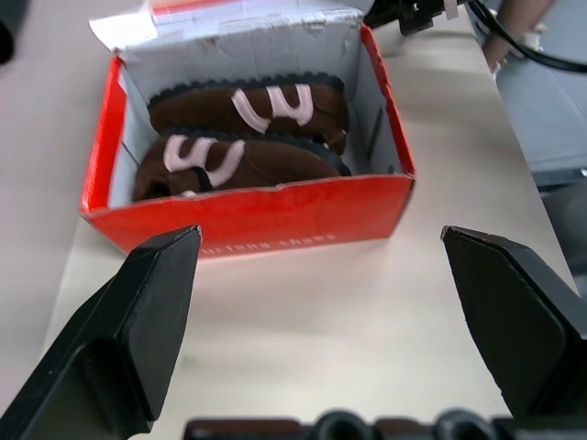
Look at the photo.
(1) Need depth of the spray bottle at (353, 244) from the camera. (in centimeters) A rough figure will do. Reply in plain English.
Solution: The camera can't see the spray bottle from here.
(2) So how far is the point at (517, 397) from the box at (247, 214) (centimeters)? A rough figure will do. Reply in plain English.
Solution: Around 16 centimeters, point to point.
